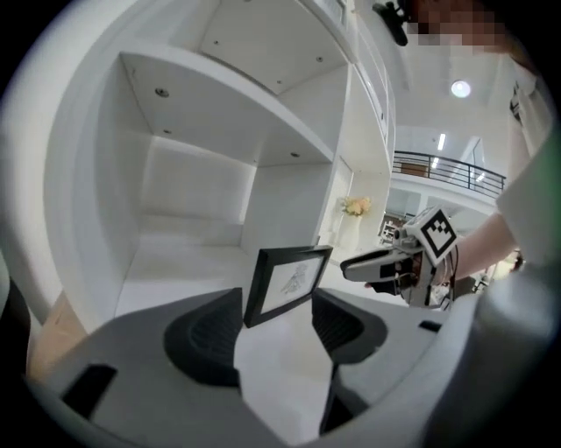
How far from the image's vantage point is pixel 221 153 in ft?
0.849

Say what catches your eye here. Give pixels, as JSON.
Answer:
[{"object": "bird", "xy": [288, 283]}]

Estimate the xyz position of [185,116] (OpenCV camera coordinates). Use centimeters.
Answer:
(-11.4, -13.0, 11.3)

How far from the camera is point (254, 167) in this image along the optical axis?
357mm

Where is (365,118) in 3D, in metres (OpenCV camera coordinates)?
(0.269, -0.334, 0.309)

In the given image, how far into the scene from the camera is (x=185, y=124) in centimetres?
13.4

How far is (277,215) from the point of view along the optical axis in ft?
0.870

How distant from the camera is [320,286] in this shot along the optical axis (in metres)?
0.294

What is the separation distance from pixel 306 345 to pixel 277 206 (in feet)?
0.781

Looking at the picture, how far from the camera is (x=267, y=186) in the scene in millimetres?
296

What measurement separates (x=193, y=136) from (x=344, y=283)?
1.578 feet

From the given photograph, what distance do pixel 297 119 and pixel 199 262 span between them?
11.42 inches

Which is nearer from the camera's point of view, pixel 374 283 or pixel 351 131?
pixel 374 283

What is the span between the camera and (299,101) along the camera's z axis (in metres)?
0.241

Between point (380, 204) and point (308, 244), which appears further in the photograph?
point (380, 204)

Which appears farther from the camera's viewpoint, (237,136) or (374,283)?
(374,283)

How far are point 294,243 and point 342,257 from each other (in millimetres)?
400

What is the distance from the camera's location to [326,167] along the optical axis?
0.627 ft
